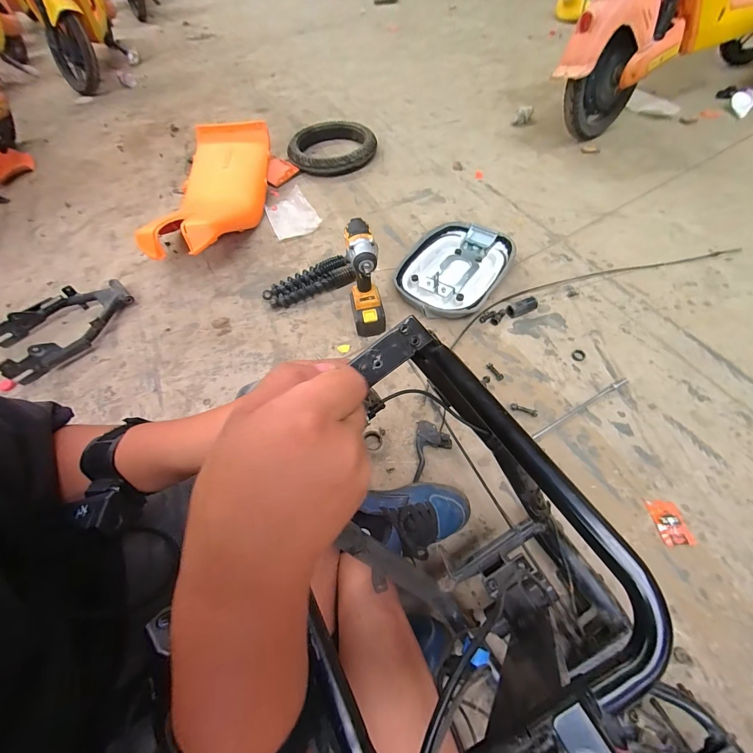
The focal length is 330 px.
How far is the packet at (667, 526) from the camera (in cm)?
59.2
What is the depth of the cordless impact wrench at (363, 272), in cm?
78.6
